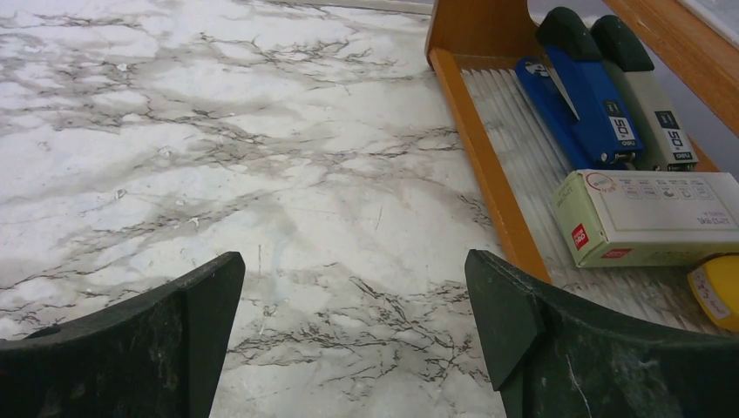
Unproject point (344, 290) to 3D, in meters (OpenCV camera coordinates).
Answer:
(-0.017, 0.047, 0.226)

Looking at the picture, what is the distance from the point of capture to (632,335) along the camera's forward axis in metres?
0.063

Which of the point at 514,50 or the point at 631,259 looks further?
the point at 514,50

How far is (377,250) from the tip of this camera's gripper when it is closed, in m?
0.097

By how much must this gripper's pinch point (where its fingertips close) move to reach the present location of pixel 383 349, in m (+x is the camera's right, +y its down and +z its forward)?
(0.013, 0.058, 0.059)

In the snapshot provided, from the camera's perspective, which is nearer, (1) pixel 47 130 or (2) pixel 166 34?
(1) pixel 47 130

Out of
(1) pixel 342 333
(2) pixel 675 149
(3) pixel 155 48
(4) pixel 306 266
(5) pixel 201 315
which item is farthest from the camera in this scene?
(3) pixel 155 48

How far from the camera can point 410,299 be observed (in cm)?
22.7

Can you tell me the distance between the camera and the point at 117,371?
0.243 ft

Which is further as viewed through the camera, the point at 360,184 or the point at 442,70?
the point at 442,70

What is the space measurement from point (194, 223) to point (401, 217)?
0.137 meters

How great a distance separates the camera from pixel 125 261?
22.5 cm

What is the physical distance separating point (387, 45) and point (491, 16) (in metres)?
0.107

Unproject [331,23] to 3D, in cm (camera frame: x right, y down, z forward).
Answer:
(-4.4, -20.5, 40.8)

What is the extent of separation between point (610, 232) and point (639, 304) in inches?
2.23

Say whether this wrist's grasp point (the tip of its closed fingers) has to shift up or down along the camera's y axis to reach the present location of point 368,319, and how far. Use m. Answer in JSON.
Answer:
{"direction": "down", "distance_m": 0.043}

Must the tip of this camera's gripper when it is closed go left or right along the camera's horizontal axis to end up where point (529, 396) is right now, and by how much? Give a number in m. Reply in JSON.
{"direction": "right", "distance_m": 0.046}

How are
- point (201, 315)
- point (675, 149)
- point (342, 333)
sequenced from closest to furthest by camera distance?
point (201, 315), point (342, 333), point (675, 149)

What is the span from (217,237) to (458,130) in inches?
7.60

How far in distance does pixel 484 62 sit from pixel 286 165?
22.2cm

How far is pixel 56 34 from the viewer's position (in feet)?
1.160

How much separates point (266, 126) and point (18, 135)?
0.178 m

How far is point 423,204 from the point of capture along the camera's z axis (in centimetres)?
27.0

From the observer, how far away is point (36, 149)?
26.9cm

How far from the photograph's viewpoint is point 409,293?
0.751 ft

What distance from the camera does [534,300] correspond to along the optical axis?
92mm

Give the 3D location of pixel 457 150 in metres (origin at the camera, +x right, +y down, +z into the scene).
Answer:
(0.069, -0.050, 0.306)
